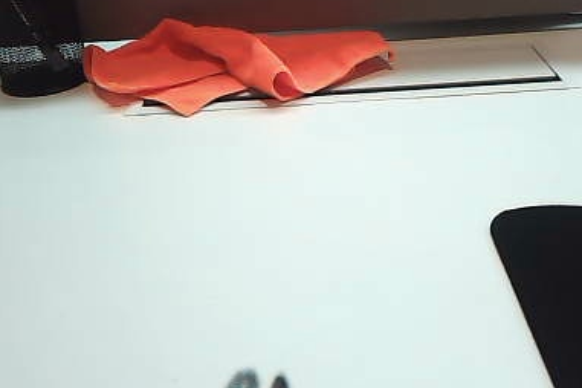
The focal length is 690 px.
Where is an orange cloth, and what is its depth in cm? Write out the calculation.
Location: (185, 64)
Edge pixels: (84, 61), (346, 77)
Apparent span = √((346 - 84)² + (77 - 61)²) = 262 px
Actual span ≈ 25.4 cm
Depth = focal length × actual span / apparent span = 690 × 25.4 / 262 = 66.9 cm
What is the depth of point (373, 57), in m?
0.69
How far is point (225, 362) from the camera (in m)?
0.33
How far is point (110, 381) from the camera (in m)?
0.33
